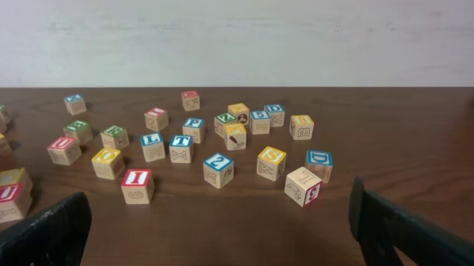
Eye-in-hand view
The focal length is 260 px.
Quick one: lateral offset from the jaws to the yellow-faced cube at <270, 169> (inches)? 2.7 in right, more or less.
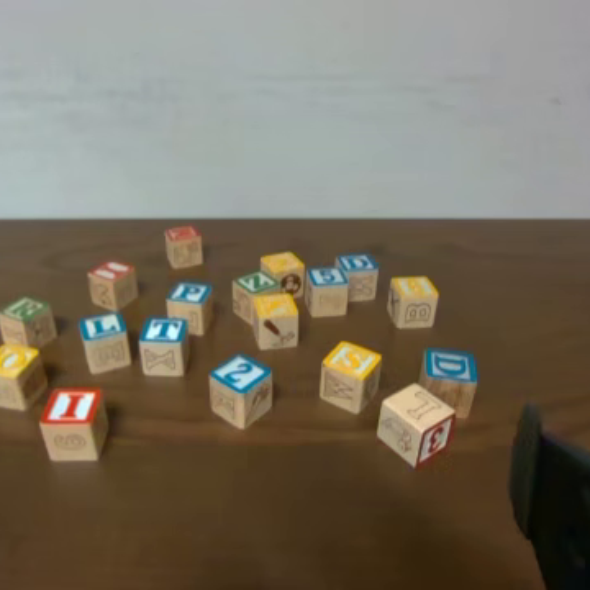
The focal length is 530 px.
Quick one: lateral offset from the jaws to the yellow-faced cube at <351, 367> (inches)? 2.8 in right, more or less.
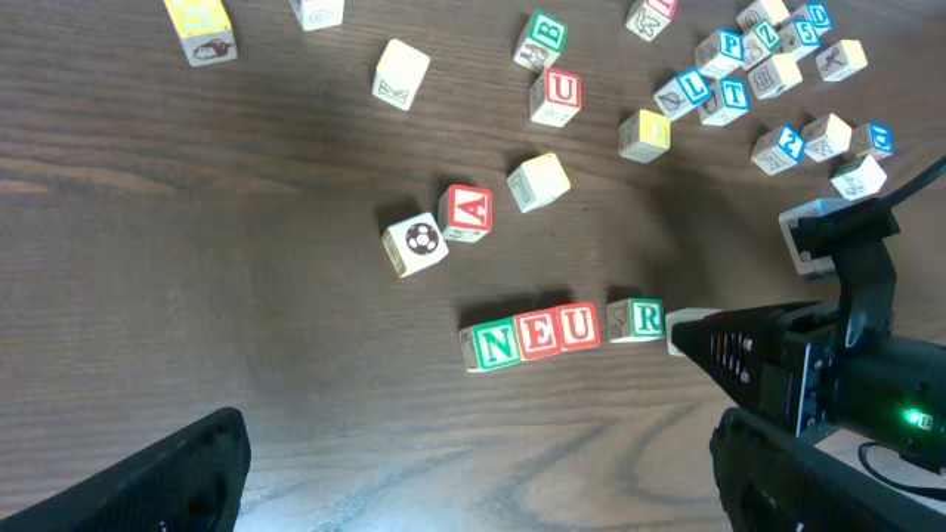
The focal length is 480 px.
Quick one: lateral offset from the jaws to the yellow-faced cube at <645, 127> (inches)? 5.3 in right, more or less.
